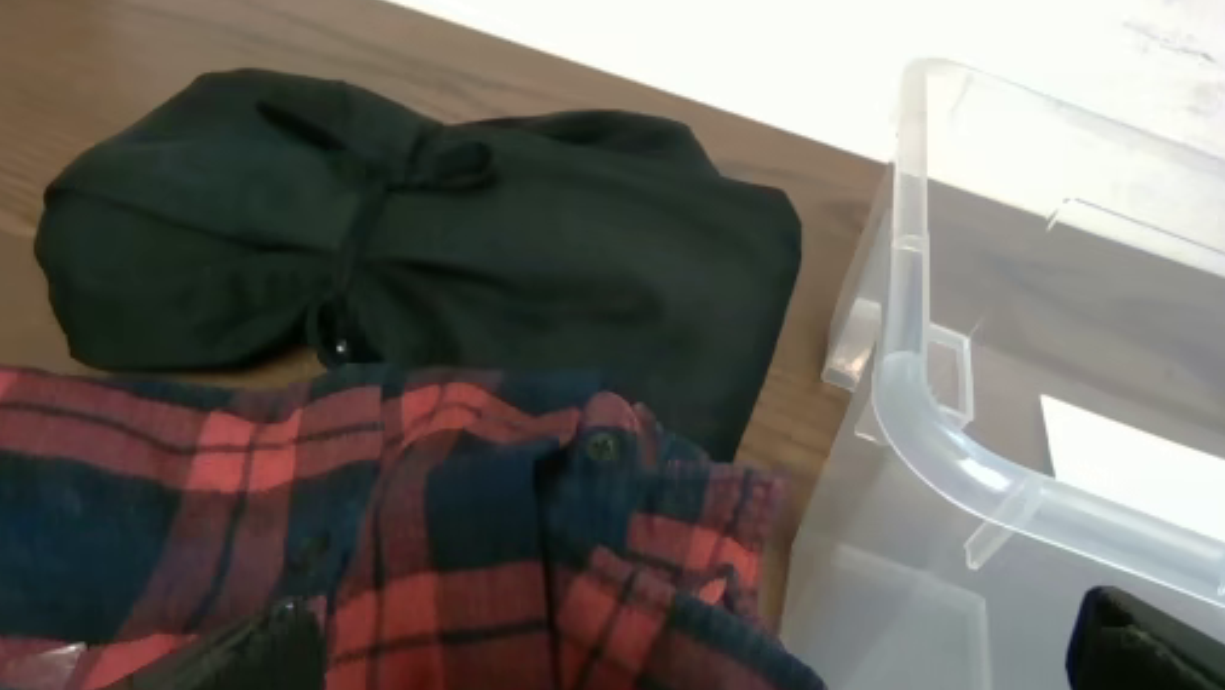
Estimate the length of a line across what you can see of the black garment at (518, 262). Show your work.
Real size ~ 28.9 cm
Endpoints: (48, 195), (786, 301)
Size in pixels = sqrt((786 - 48)**2 + (301 - 195)**2) = 746 px
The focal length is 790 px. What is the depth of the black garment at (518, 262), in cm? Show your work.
Depth = focal length * real size / size in pixels = 790 * 28.9 / 746 = 30.6 cm
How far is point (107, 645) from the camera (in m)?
0.175
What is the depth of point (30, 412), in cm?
21.2
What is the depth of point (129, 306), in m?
0.277
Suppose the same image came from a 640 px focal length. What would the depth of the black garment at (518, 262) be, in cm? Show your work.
Depth = focal length * real size / size in pixels = 640 * 28.9 / 746 = 24.8 cm
